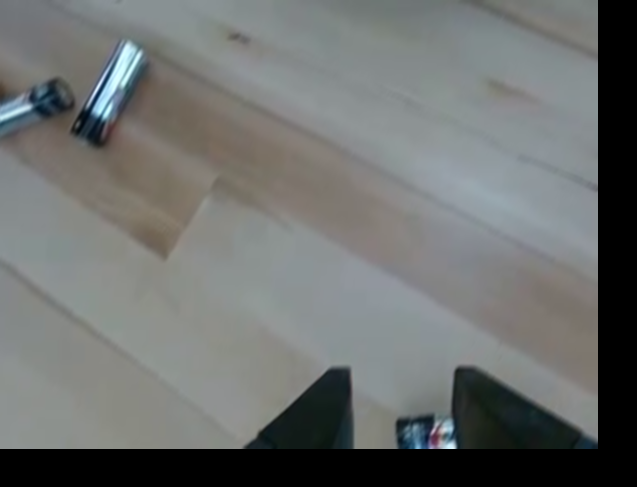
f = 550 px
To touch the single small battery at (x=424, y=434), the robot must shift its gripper 1.7 centimetres to the right, 5.5 centimetres down and 6.7 centimetres forward.
